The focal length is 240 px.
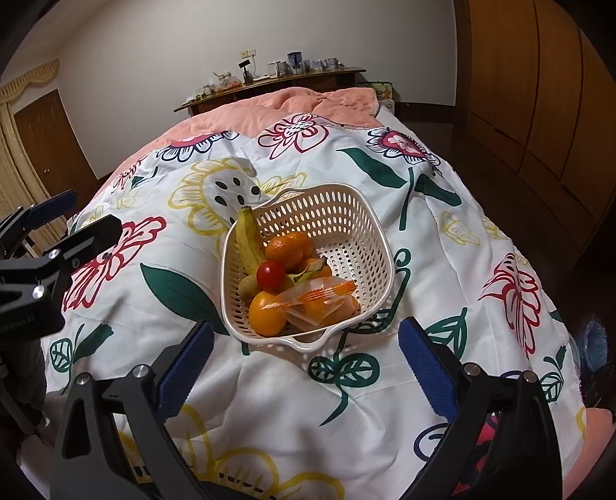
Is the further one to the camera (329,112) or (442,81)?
(442,81)

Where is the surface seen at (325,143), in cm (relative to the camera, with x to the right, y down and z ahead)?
(3.8, -21.7, 42.9)

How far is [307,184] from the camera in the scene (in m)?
0.368

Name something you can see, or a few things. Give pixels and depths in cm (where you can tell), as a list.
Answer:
- brownish-green kiwi [248,286]: 23.7 cm
- salmon-pink quilt [308,105]: 85.1 cm
- cream perforated plastic basket [308,265]
- yellow banana [248,240]: 25.7 cm
- white flowered bedspread [293,392]: 16.1 cm

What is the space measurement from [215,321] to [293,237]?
12.4 cm

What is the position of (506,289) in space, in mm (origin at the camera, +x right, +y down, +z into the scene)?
(195, 35, 168)

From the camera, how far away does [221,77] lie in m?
2.029

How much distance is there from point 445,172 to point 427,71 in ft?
9.123

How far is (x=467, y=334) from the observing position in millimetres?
154

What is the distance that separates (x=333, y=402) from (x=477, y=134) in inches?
91.73

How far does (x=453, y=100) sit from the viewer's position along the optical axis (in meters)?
2.258

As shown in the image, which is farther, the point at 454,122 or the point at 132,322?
the point at 454,122

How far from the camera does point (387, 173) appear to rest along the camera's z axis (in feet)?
1.213

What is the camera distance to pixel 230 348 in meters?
0.192

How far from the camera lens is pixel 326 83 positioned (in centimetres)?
188.6

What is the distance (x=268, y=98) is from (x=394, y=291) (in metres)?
1.182

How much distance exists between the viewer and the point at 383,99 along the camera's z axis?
223.3 cm

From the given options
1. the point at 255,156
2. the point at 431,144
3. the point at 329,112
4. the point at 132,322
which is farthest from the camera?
the point at 431,144
